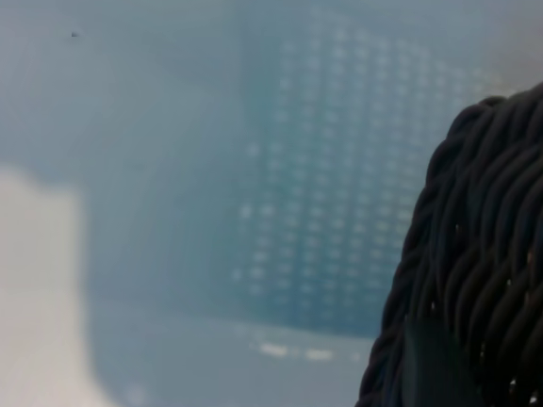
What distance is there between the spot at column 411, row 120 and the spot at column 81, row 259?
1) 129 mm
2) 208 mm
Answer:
1
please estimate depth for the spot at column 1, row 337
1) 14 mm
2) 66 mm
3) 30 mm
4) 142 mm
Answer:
4
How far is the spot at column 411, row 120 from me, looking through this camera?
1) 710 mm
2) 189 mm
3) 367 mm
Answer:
2
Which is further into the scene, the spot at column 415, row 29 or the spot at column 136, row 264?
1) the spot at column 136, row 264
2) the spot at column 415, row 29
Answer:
2
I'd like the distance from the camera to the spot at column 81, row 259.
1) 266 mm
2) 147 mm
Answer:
2
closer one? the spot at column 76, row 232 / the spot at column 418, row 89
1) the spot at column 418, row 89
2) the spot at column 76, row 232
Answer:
2
